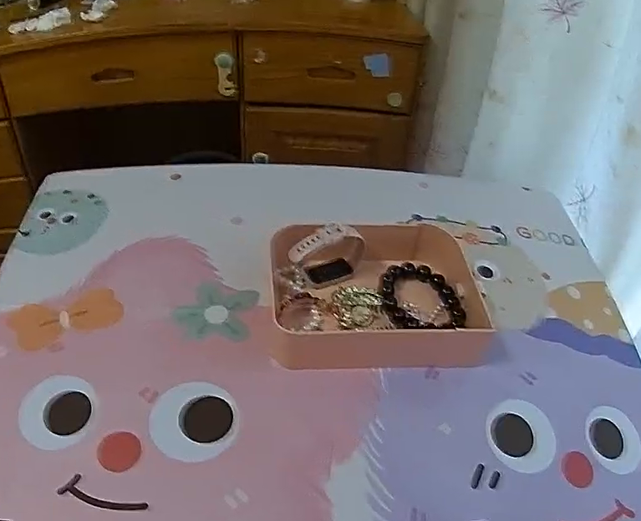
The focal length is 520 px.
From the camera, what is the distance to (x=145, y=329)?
1.403 ft

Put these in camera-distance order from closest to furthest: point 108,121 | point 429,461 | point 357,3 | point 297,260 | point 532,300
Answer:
point 429,461 < point 297,260 < point 532,300 < point 357,3 < point 108,121

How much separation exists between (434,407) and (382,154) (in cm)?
78.0

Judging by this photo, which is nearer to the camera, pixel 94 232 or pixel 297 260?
pixel 297 260

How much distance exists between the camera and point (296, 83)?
0.979 metres

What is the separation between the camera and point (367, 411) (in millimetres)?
390

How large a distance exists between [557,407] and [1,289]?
546 millimetres

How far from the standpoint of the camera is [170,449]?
1.140 feet

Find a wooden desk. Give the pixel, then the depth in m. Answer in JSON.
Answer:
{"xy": [154, 68], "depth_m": 0.930}

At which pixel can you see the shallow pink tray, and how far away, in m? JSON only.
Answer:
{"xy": [379, 352], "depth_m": 0.407}

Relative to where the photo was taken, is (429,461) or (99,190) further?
(99,190)

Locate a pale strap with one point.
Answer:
(325,252)

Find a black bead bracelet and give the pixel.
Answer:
(425, 298)

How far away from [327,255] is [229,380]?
162 mm

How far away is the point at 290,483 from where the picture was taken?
339mm

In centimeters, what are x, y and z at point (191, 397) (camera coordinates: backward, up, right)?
(-38.3, -10.6, -10.0)

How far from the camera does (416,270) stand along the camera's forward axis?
49.7 cm

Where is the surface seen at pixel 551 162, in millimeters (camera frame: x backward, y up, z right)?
(-670, 152, 325)

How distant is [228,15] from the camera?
35.90 inches

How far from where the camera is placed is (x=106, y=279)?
1.541 ft

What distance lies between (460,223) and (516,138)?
19.7 centimetres
